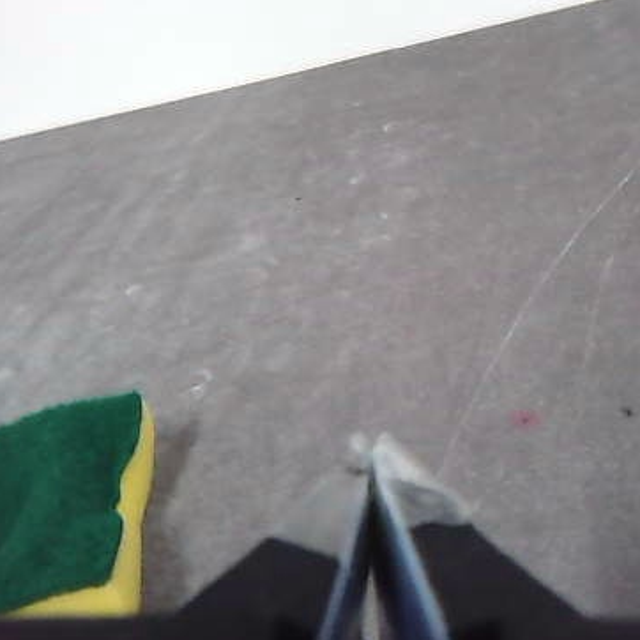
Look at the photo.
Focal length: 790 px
the sponge at x=66, y=471 side relative to gripper (left/right): left
vertical aim offset for the sponge at x=66, y=471, gripper frame: 90 mm down
